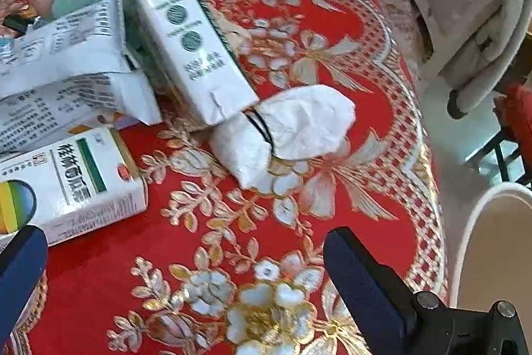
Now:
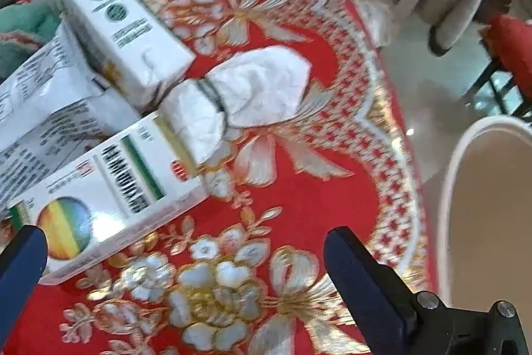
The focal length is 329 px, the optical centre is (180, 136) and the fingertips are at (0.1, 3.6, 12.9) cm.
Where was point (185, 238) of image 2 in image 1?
[249, 258]
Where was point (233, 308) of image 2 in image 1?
[285, 328]
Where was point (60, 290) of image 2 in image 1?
[114, 297]
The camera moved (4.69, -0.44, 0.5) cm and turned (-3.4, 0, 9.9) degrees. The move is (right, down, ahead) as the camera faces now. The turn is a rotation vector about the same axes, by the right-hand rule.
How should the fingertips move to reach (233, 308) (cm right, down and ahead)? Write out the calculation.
Same point in image 1: (285, 328)
Lens distortion: too large to triangulate
Depth by eye ≈ 15.1 cm
Right of the camera ≈ 2.8 cm
Down from the camera ≈ 8.8 cm
From the fingertips = (right, down, depth) - fingertips = (2.8, 8.8, 15.1) - (0.1, 3.6, 12.9) = (2.7, 5.2, 2.2) cm
Between the fingers? no
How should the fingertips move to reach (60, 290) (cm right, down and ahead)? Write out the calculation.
Same point in image 1: (114, 297)
Lens distortion: too large to triangulate
Depth by eye ≈ 16.8 cm
Right of the camera ≈ -7.0 cm
Down from the camera ≈ 9.0 cm
From the fingertips = (right, down, depth) - fingertips = (-7.0, 9.0, 16.8) - (0.1, 3.6, 12.9) = (-7.1, 5.4, 3.9) cm
Between the fingers? no
